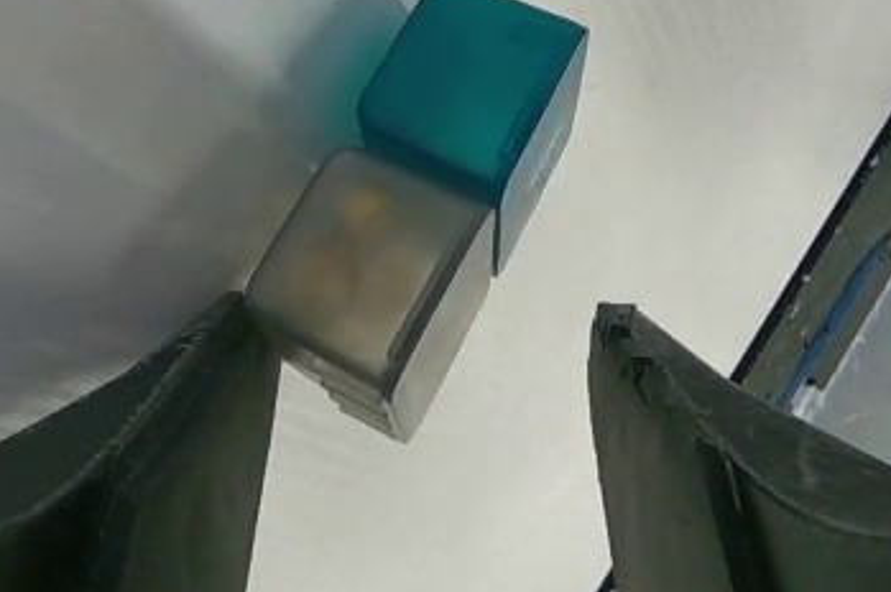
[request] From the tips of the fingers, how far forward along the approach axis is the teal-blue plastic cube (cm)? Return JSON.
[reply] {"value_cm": 1.1}
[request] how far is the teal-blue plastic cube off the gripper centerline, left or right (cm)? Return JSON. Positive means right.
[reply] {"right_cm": 0.6}
